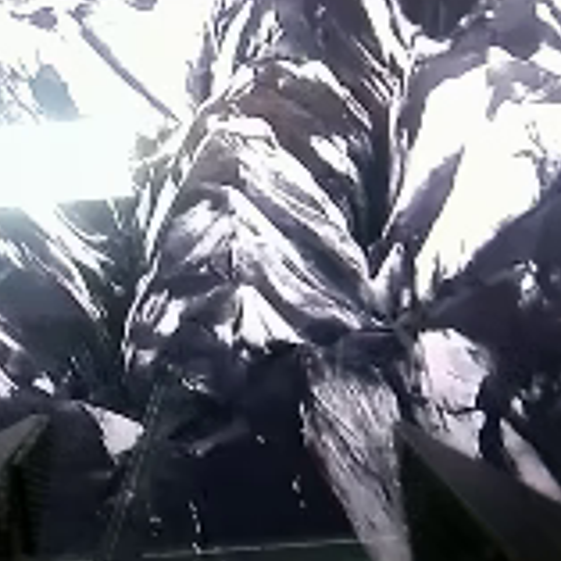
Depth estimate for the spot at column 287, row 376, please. Around 31.2 centimeters.
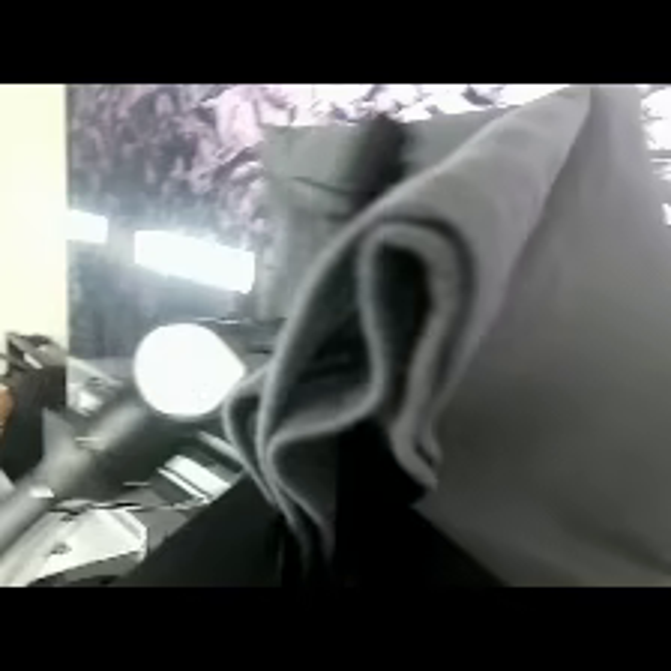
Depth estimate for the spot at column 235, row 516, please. Around 12.1 centimeters.
